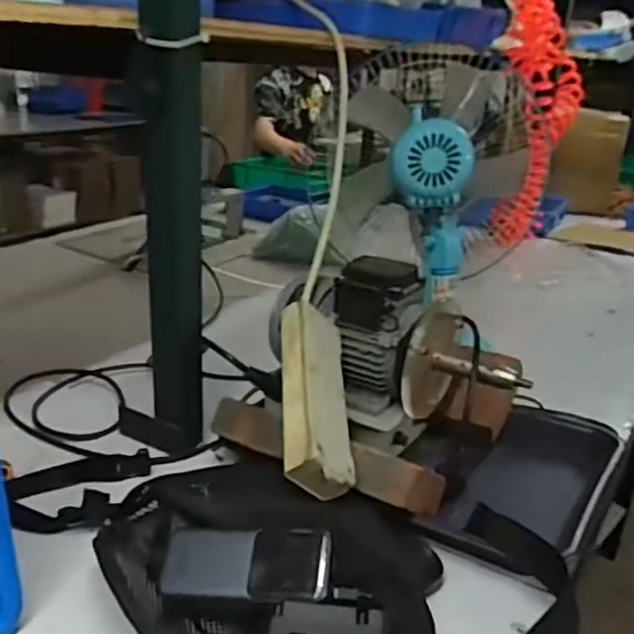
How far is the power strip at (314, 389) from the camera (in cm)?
61.5
